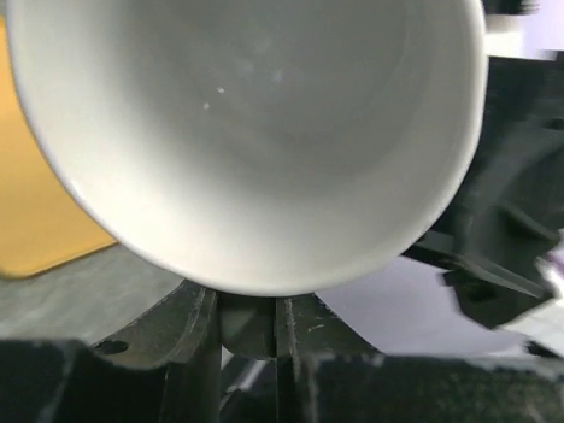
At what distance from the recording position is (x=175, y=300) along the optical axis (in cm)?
10.0

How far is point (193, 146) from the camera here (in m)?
0.135

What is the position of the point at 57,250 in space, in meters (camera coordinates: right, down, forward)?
(-0.227, 0.039, 0.472)

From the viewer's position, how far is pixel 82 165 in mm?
104

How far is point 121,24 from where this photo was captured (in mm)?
116

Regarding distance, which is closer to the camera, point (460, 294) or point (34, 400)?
point (34, 400)

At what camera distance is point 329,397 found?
0.108ft

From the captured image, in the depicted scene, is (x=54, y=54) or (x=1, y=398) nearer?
(x=1, y=398)

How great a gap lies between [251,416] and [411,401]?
22.17 inches

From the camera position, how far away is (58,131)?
0.329ft

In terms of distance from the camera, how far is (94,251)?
0.506 metres

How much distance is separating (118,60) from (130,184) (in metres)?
0.033

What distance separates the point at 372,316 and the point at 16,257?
22.31 inches

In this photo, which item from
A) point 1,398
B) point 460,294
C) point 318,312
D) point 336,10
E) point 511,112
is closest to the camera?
point 1,398

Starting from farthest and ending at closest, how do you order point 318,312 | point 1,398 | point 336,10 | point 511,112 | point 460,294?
point 460,294, point 511,112, point 336,10, point 318,312, point 1,398

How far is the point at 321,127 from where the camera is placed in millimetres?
147

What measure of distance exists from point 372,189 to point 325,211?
1.3 cm

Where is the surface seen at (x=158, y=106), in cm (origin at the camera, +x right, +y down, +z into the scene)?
(-3.4, -2.9, 13.0)

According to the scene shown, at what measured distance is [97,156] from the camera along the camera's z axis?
4.26 inches

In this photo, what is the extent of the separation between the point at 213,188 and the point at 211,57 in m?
0.042

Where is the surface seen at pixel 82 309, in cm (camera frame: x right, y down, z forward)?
(-19.8, 9.7, 46.4)

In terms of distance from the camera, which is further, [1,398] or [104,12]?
[104,12]

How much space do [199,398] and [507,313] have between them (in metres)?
0.300
